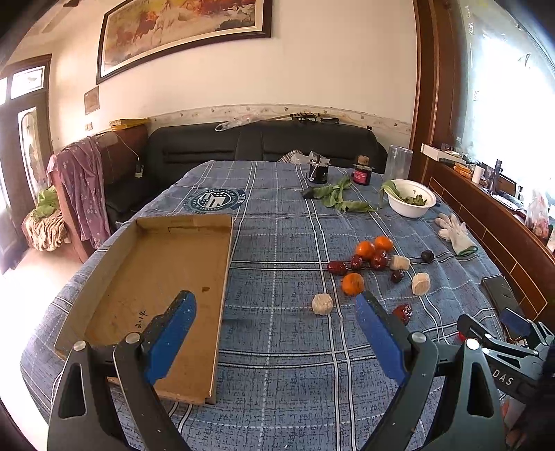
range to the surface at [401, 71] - 44 in
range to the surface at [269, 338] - 9 in
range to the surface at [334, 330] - 9 in
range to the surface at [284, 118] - 56 in
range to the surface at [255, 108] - 57 in
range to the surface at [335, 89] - 52 in
